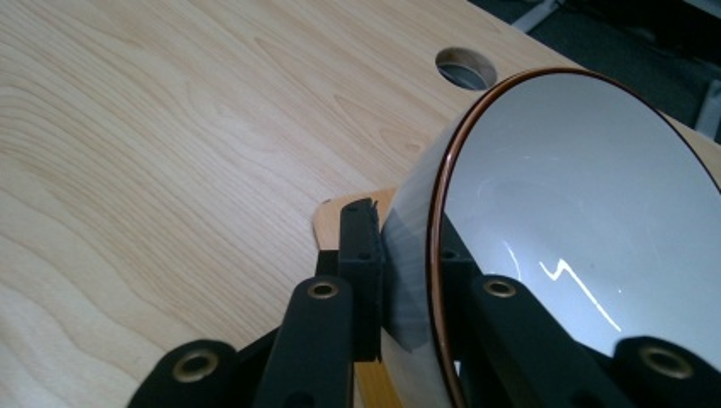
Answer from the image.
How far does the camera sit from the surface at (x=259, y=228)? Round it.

19 cm

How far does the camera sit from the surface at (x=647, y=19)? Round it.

173 cm

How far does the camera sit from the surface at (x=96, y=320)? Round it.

15 cm

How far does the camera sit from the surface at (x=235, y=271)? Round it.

17 cm

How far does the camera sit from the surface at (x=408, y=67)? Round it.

27 cm

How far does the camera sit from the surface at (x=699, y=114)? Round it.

145 cm

